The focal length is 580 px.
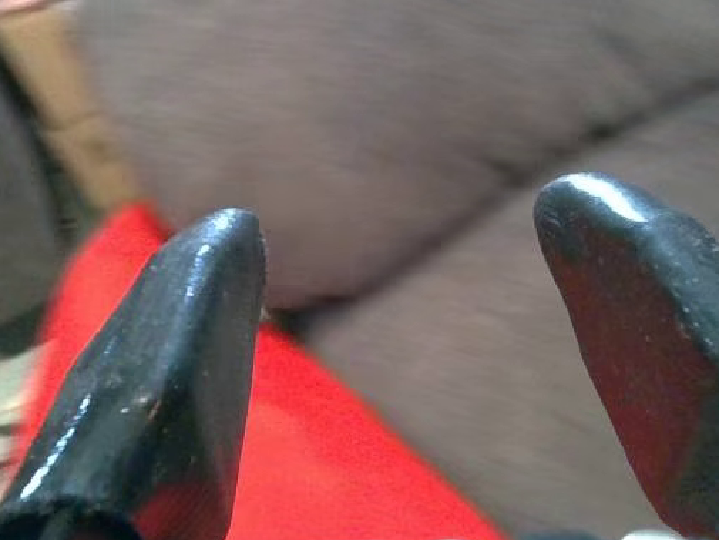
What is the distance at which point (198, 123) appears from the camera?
0.266 m

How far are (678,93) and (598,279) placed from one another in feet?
1.070

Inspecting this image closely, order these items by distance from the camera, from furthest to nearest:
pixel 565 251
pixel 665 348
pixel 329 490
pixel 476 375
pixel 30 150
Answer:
pixel 30 150, pixel 476 375, pixel 329 490, pixel 565 251, pixel 665 348

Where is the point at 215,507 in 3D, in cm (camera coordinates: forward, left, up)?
(7.1, 1.8, -2.9)

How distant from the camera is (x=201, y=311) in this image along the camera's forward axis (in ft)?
0.216

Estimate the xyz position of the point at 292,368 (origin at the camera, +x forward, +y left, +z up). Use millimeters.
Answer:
(279, 33, -47)

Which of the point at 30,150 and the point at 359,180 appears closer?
the point at 359,180

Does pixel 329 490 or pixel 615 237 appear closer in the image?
pixel 615 237

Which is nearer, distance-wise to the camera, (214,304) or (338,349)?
(214,304)

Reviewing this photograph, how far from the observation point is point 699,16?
34.6 centimetres

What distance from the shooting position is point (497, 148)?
30.2cm

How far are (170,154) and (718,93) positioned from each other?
33.2 cm

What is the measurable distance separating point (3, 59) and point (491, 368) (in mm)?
937

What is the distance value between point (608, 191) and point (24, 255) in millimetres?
927

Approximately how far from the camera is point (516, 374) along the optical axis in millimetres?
251

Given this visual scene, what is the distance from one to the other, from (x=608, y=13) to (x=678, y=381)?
0.317m

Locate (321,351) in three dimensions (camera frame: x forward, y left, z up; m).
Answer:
(0.299, 0.020, -0.041)

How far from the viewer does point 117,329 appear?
2.50 inches

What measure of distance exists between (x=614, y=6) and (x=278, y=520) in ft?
1.036

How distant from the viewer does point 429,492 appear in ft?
0.713

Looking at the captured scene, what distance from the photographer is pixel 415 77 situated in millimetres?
281

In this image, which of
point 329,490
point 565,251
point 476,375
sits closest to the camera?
point 565,251

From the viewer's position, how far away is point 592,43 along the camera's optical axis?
12.50 inches
